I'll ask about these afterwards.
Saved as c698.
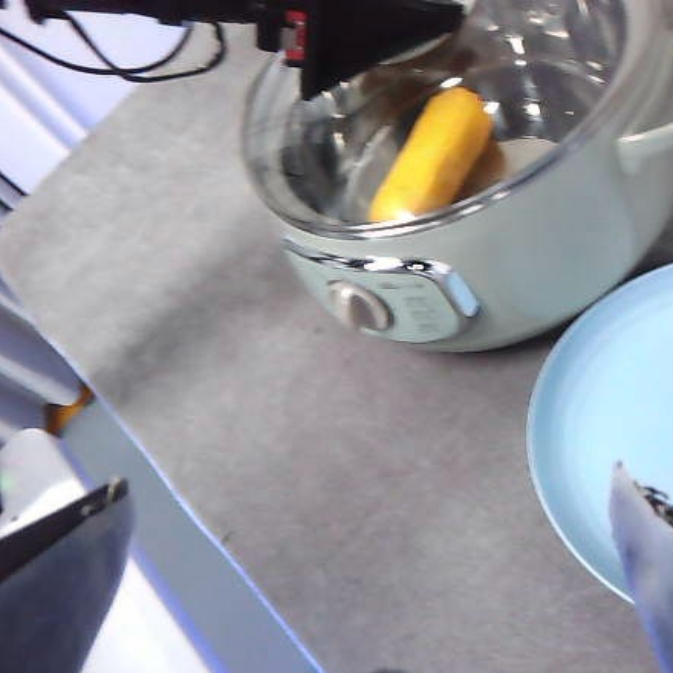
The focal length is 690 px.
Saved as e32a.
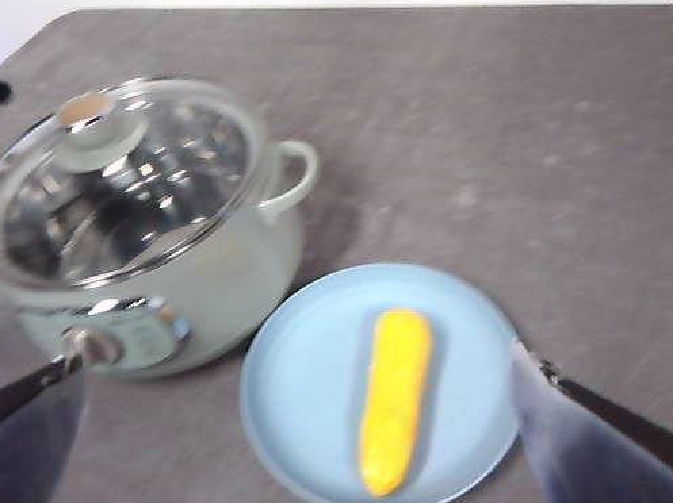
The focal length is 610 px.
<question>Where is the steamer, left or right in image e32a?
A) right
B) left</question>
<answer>B)</answer>
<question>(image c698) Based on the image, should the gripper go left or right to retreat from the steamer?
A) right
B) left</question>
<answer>B)</answer>
